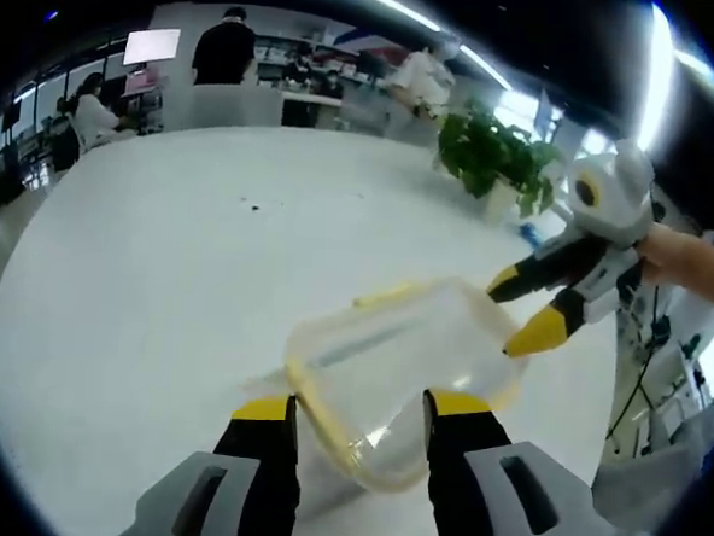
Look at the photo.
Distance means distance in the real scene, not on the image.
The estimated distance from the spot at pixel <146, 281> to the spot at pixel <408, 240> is thirty-six centimetres.
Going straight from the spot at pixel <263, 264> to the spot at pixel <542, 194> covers sixty-eight centimetres.
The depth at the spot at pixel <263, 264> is twenty-seven centimetres.
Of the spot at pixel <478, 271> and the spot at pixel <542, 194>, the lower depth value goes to the spot at pixel <478, 271>.
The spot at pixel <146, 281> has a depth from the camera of twenty centimetres.
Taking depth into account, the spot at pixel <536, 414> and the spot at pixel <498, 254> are thirty-four centimetres apart.
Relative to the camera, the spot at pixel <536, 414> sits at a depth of twenty centimetres.
